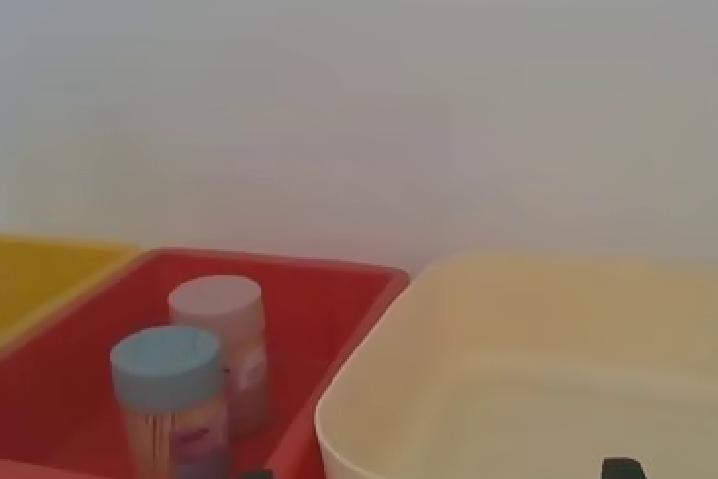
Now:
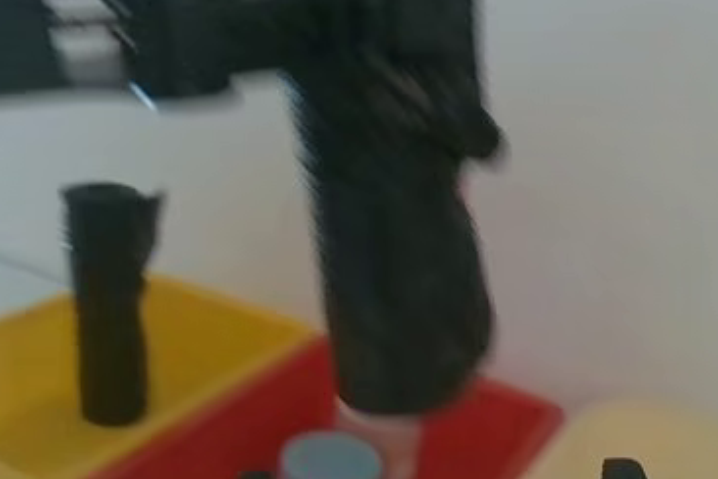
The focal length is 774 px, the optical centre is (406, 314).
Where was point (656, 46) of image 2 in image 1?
out of view
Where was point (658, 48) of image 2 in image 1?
out of view
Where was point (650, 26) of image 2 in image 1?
out of view
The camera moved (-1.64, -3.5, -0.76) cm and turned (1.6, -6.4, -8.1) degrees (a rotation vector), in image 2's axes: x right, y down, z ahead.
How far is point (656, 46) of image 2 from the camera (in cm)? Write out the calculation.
In image 1: out of view, so can't triangulate
Depth ≈ 45.2 cm
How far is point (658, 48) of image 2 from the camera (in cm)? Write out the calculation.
In image 1: out of view, so can't triangulate
Depth ≈ 45.2 cm
